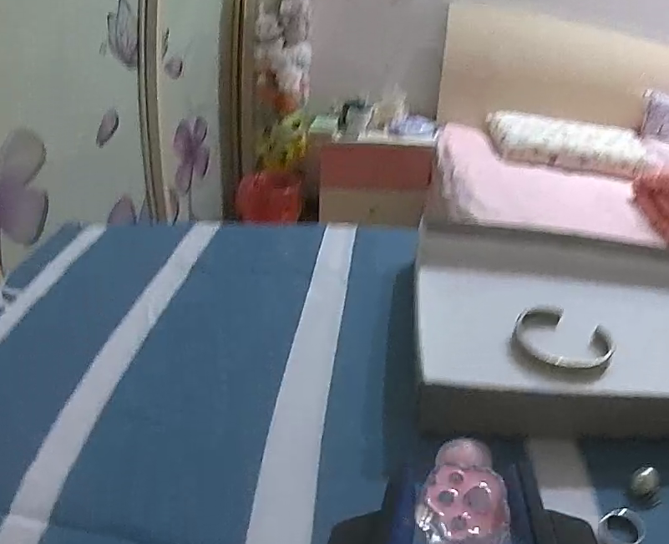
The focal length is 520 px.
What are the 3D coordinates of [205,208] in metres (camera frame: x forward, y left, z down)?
(2.010, 0.521, -0.260)

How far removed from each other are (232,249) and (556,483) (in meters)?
0.326

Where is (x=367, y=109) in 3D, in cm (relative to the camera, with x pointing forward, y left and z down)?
(206.4, -11.2, -67.6)

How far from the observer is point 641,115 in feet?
6.462

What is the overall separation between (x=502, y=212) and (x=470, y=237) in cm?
100.5

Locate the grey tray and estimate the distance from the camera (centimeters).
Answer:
(631, 412), 22.2 centimeters

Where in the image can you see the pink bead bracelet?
[460,515]

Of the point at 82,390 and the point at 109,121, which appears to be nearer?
the point at 82,390

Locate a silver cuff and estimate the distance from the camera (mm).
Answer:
[563, 347], 310 mm

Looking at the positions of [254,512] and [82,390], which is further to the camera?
[82,390]

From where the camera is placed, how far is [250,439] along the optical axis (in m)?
0.248

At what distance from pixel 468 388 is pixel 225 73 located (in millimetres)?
2088

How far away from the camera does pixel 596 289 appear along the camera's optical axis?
0.377 meters

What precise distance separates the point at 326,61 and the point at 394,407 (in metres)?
2.128

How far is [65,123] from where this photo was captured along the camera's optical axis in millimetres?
1037

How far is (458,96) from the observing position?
208.3 cm

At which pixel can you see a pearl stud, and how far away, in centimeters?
[645,480], 19.8 centimeters

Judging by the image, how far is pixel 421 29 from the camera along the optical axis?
204.0 cm

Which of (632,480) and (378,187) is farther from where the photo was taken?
(378,187)

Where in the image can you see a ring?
[621,528]

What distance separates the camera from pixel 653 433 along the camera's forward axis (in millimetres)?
228

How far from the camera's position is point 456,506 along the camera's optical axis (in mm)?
105
